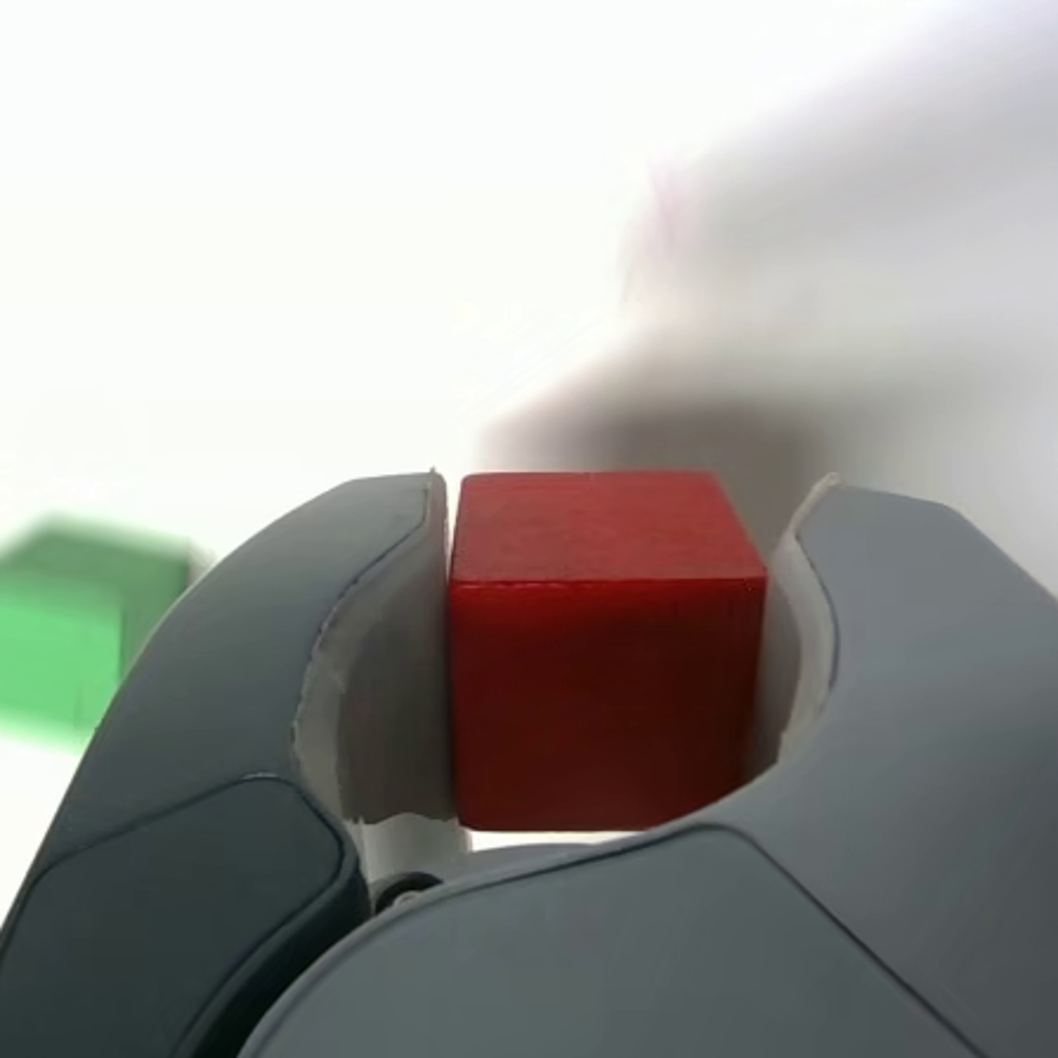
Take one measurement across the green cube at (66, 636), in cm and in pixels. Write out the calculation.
Physical span ≈ 5.4 cm
Opposite edges: (46, 734), (89, 526)
Span in the image = √((89 - 46)² + (734 - 526)²) = 212 px
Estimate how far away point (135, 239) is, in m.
0.213
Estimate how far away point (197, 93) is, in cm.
19.8
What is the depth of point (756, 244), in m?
0.196
